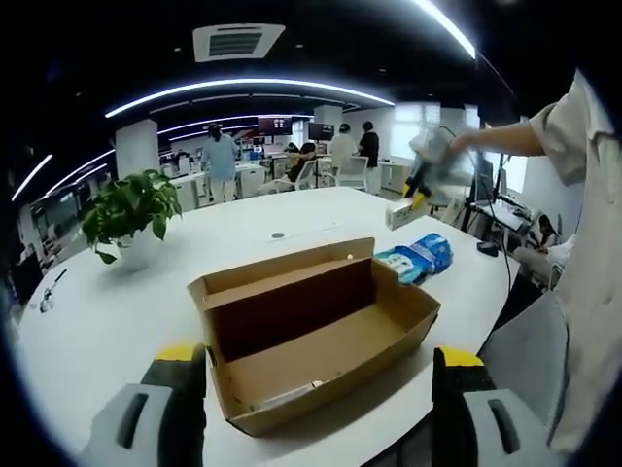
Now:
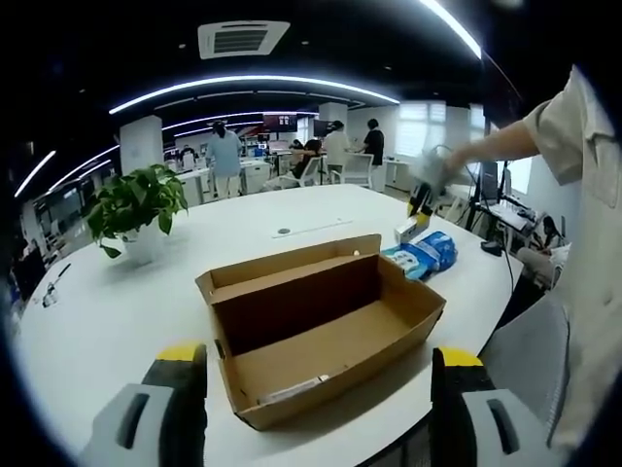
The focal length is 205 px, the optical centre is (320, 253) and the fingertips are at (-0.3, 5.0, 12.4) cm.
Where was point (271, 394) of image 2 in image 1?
[264, 400]
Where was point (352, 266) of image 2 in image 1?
[345, 270]
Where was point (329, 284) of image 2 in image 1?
[323, 289]
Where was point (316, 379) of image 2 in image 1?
[309, 385]
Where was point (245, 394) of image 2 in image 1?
[238, 400]
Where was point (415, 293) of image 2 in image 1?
[409, 296]
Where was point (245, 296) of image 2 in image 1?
[238, 302]
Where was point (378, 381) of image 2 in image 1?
[373, 386]
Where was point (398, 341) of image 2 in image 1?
[393, 346]
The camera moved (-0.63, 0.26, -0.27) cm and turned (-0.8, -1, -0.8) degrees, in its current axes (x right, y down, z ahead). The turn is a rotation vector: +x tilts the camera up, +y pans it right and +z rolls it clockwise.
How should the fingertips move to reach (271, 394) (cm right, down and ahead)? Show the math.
Match in image 1: (264, 400)
Lens distortion: too large to triangulate
Estimated depth ≈ 19.4 cm
Right of the camera ≈ -5.7 cm
Down from the camera ≈ 16.4 cm
Offset = (right, down, depth) - fingertips = (-5.7, 16.4, 19.4) - (-0.3, 5.0, 12.4) = (-5.4, 11.4, 7.0) cm
Would the fingertips close on that exact spot? no
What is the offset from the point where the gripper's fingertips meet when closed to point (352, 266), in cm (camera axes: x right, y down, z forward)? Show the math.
Match in image 1: (345, 270)
Lens distortion: small
With the camera's turn undone = (345, 270) rotated by (0.8, 1, 0.8) degrees = (348, 268)
Parallax in x = 348 - 352 = -4 px, too small to triangulate
Estimated depth ≈ 33.5 cm
Right of the camera = (x - centre x) * depth / focal length = (352 - 320) * 33.5 / 205 = 5.2 cm
Down from the camera = (y - centre y) * depth / focal length = (266 - 253) * 33.5 / 205 = 2.1 cm
Offset = (right, down, depth) - fingertips = (5.2, 2.1, 33.5) - (-0.3, 5.0, 12.4) = (5.5, -2.9, 21.1) cm
Would the fingertips close on that exact spot? no
